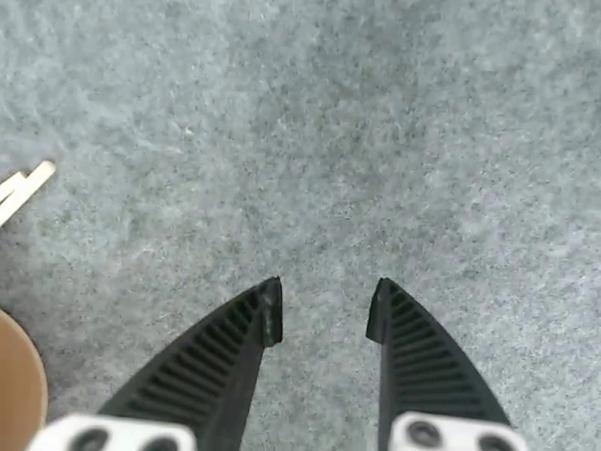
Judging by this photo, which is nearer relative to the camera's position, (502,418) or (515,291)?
(502,418)

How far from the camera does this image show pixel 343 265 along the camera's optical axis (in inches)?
6.82

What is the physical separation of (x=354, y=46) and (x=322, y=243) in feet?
0.25

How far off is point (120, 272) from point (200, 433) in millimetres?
114

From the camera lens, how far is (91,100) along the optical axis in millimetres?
164

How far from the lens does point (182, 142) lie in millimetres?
166

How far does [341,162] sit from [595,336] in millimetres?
128

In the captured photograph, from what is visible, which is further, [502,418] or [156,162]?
[156,162]

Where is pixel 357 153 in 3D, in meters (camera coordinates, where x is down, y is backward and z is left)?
(-0.027, -0.165, -0.024)

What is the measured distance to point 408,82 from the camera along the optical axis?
0.16 meters

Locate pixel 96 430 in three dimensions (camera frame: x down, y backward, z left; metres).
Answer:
(0.035, -0.072, 0.034)

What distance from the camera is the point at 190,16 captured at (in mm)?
157

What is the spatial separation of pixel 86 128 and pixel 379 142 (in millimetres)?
114

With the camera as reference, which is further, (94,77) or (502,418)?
(94,77)

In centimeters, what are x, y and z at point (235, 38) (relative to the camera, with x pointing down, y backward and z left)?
(-6.9, -15.8, 2.3)

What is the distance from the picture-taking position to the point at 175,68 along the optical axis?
16.1 centimetres

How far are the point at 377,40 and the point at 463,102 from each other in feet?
0.13

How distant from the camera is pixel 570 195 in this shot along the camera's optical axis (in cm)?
16.6

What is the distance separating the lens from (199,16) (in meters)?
0.16

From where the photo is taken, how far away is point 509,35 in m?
0.16

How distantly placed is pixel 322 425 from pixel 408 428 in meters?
0.12
